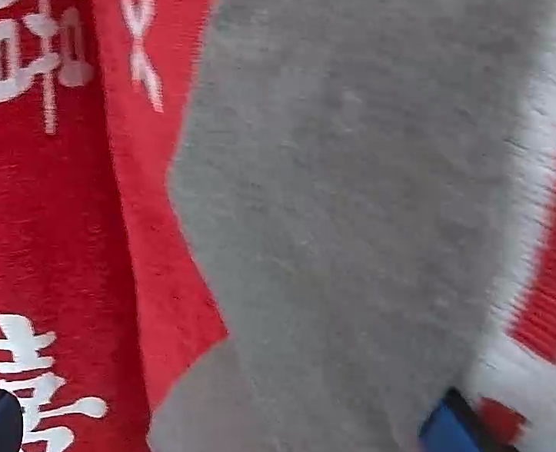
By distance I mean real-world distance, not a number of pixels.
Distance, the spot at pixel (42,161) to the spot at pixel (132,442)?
0.287m

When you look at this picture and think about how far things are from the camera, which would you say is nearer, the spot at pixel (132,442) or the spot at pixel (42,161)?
the spot at pixel (42,161)

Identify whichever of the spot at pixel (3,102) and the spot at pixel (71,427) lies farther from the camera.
the spot at pixel (71,427)

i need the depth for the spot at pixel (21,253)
0.310m

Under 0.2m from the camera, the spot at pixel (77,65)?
no

